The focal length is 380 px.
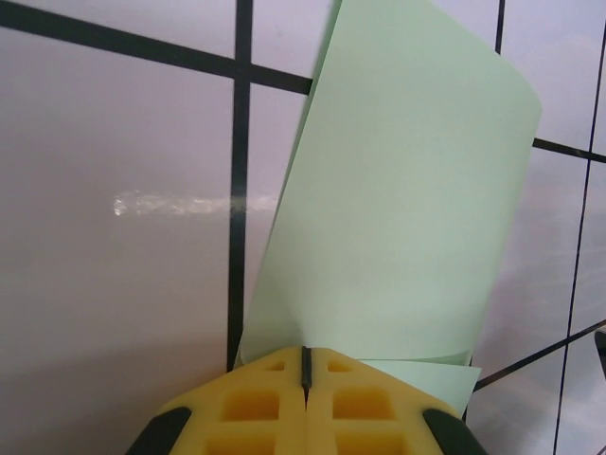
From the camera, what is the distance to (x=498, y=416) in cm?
16.6

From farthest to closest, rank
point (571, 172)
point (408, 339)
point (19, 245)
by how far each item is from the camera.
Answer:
1. point (571, 172)
2. point (408, 339)
3. point (19, 245)

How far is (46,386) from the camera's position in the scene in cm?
6.4

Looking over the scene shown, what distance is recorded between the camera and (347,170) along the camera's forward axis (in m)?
0.10

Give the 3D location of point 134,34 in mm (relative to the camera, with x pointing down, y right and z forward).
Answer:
(-35, -30, 66)

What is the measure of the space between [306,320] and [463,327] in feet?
0.25

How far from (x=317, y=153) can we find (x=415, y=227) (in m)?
0.04

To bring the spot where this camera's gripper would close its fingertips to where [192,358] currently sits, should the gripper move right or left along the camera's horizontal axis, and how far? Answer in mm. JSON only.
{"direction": "left", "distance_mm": 25}

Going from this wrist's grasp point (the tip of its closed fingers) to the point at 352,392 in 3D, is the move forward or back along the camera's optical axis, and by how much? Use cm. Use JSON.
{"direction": "back", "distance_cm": 2.3}

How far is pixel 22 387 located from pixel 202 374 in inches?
1.26

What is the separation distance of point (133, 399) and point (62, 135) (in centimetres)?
5.1

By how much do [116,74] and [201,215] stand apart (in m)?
0.03

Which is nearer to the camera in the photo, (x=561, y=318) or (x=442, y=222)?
(x=442, y=222)

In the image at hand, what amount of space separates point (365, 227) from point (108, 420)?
0.07 m

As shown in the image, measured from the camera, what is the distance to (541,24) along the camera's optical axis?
0.489ft

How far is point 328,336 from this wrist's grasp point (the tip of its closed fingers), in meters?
0.01

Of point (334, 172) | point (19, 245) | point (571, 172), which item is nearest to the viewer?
point (19, 245)

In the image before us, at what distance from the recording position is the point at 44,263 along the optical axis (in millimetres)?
62

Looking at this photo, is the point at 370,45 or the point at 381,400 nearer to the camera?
the point at 381,400

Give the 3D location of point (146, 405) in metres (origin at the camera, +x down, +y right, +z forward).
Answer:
(0.035, -0.031, 0.075)

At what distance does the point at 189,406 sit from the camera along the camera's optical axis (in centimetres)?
6.5

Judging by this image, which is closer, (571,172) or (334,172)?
(334,172)

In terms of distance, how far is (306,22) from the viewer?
0.09 metres

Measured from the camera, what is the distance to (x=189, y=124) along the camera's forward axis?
7.4 centimetres

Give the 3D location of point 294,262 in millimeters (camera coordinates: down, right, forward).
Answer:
(8, -2, 92)

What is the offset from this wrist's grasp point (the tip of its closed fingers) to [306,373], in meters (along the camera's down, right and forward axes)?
(-0.005, 0.000, -0.018)

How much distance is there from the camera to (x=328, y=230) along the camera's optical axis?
0.10m
